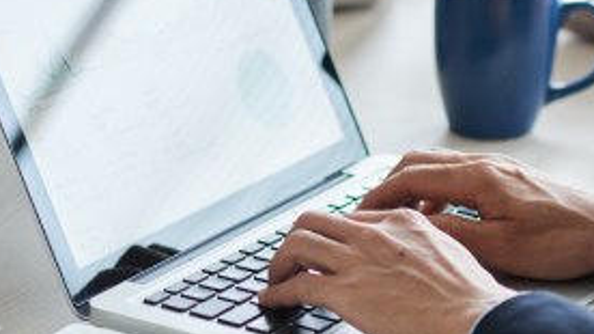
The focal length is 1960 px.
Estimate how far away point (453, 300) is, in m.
1.026
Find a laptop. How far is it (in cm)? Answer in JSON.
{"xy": [173, 110], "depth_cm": 116.2}
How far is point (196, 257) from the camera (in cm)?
113.1
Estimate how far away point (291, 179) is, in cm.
120.9
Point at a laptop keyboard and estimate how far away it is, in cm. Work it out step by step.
Location: (244, 285)
Edges: (156, 309), (382, 179)
Size in pixels = √((382 − 156)² + (309 − 179)²) = 261 px
True size ≈ 14.4 cm
Depth = focal length × true size / size in pixels = 1960 × 14.4 / 261 = 108.1 cm
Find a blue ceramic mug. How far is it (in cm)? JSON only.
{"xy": [504, 44], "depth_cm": 135.3}
